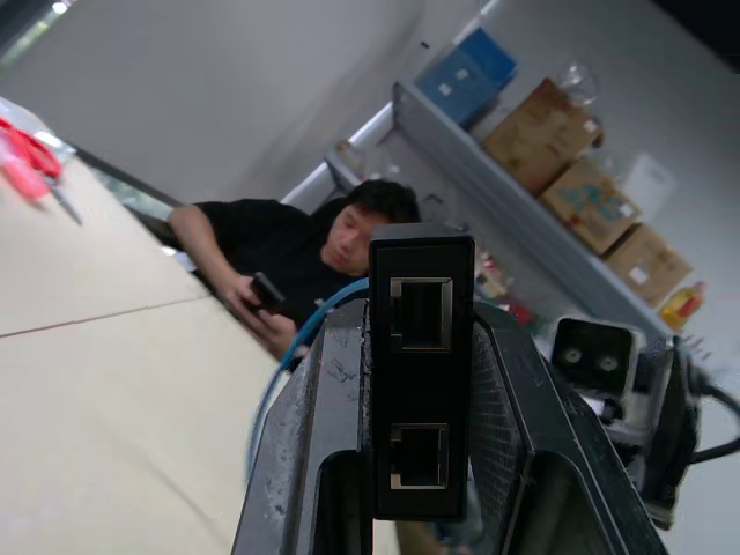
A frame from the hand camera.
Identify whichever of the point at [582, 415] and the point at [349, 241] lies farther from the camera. The point at [349, 241].
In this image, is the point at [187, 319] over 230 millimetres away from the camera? Yes.
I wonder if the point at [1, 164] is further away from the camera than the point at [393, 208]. No.
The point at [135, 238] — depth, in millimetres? 575 millimetres.
